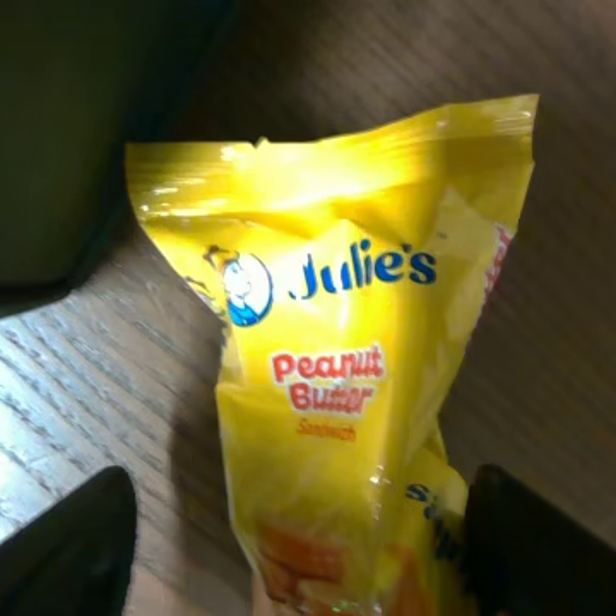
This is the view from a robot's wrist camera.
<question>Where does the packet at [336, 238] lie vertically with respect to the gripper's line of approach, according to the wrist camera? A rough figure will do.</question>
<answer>47 millimeters up relative to the gripper axis.</answer>
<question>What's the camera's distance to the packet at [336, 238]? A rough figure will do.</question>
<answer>78 millimeters from the camera.</answer>
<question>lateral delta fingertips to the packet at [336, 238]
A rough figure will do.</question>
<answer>Just about 6 millimeters to the right.</answer>
